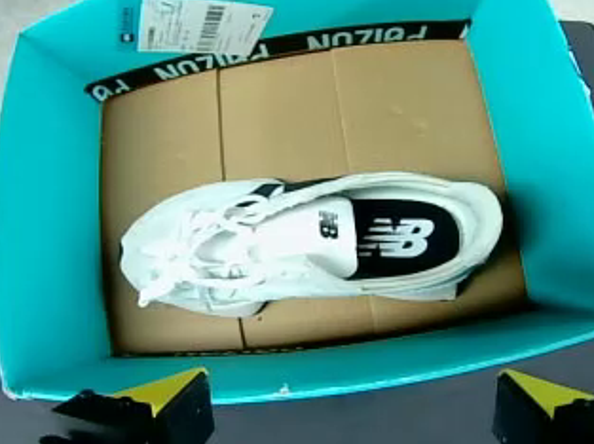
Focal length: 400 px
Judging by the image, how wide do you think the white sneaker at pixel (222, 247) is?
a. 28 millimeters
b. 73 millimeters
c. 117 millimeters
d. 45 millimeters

b

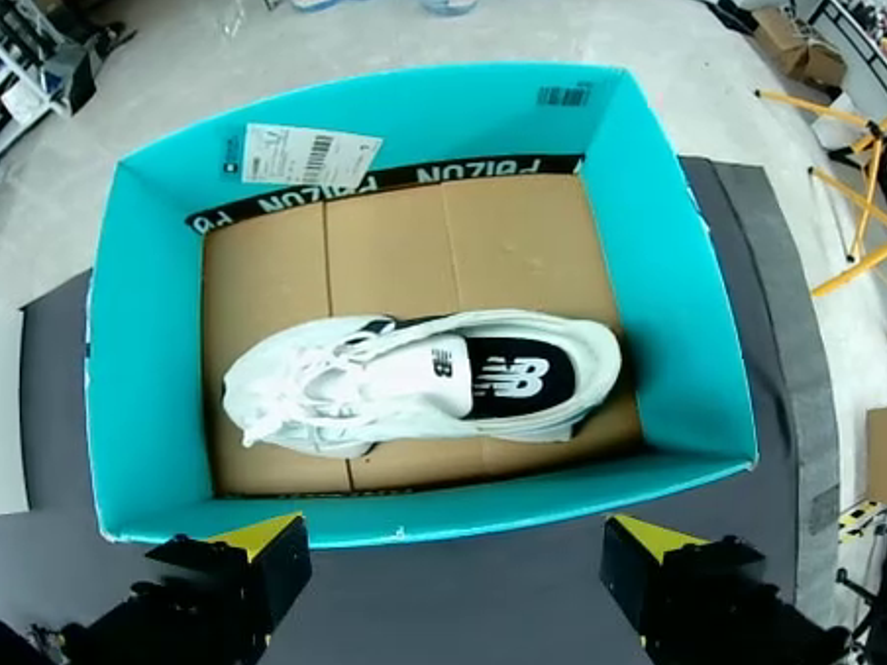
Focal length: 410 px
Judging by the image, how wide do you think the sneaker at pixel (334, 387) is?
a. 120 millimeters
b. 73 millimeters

b

